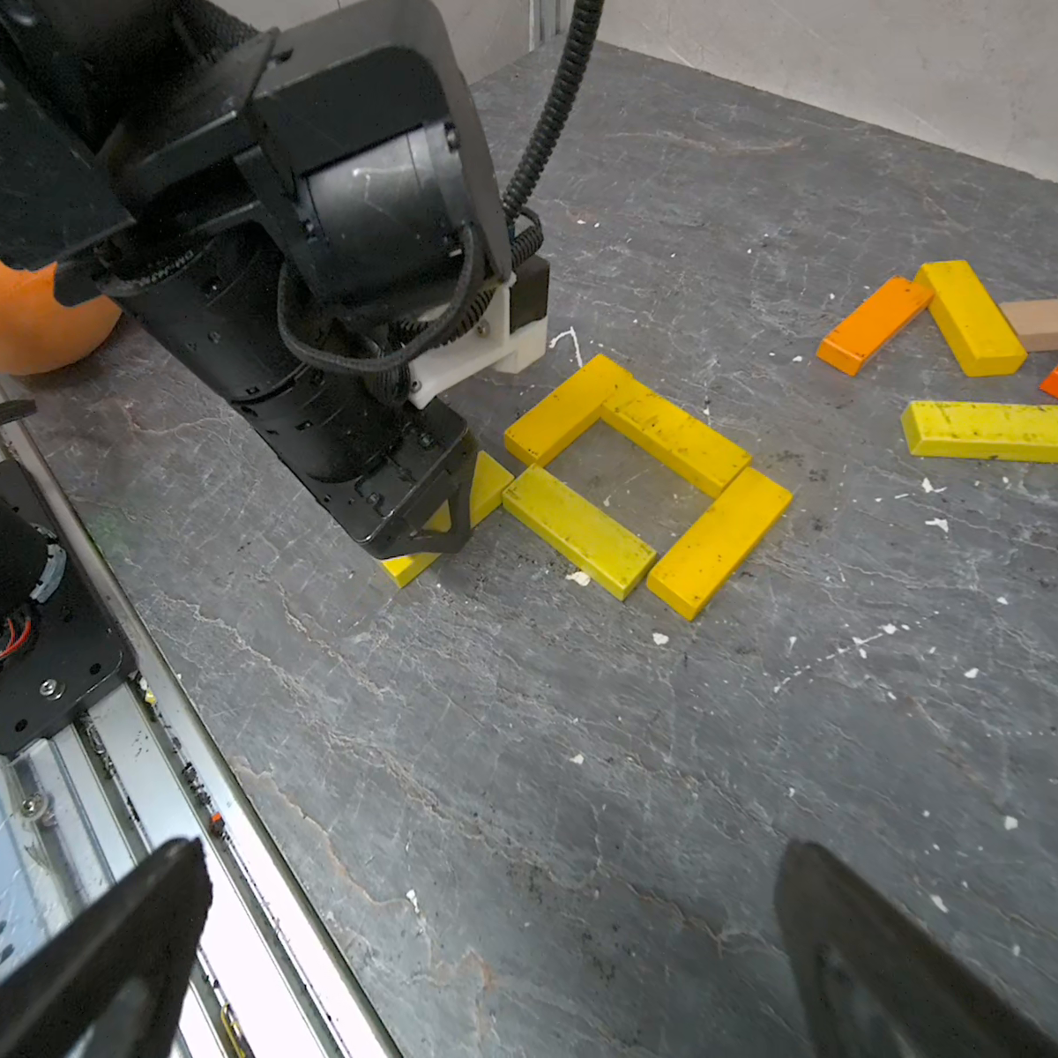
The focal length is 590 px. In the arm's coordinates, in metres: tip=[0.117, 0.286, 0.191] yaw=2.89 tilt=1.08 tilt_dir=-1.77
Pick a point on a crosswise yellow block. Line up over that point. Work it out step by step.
Crosswise yellow block: at (951, 428)
Spot straight below the gripper: (541, 935)
Offset right in the image ≈ 0.242 m
Offset up in the image ≈ 0.229 m
Image right, in the arm's axes = (cos(yaw), sin(yaw)) = (cos(2.89), sin(2.89)) = (-0.969, 0.249)
Image up, in the arm's axes = (-sin(yaw), cos(yaw)) = (-0.249, -0.969)
Move = offset right × image right + offset up × image up = 0.242 × (-0.969, 0.249) + 0.229 × (-0.249, -0.969) = (-0.292, -0.162) m
New position = tip + move = (0.117, 0.286) + (-0.292, -0.162) = (-0.175, 0.124) m
Length of the move = √((-0.292)² + (-0.162)²) = 0.334 m
Lined up to begin with (within 0.02 m)? 0.334 ≥ 0.02, so no
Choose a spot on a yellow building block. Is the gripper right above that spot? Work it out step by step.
Yellow building block: at (975, 328)
Spot straight below the gripper: (541, 935)
Offset right in the image ≈ 0.287 m
Offset up in the image ≈ 0.306 m
Image right, in the arm's axes = (cos(yaw), sin(yaw)) = (cos(2.89), sin(2.89)) = (-0.969, 0.249)
Image up, in the arm's axes = (-sin(yaw), cos(yaw)) = (-0.249, -0.969)
Move = offset right × image right + offset up × image up = 0.287 × (-0.969, 0.249) + 0.306 × (-0.249, -0.969) = (-0.354, -0.225) m
New position = tip + move = (0.117, 0.286) + (-0.354, -0.225) = (-0.237, 0.061) m
Length of the move = √((-0.354)² + (-0.225)²) = 0.419 m
Lined up (within 0.02 m)? 0.419 ≥ 0.02, so no
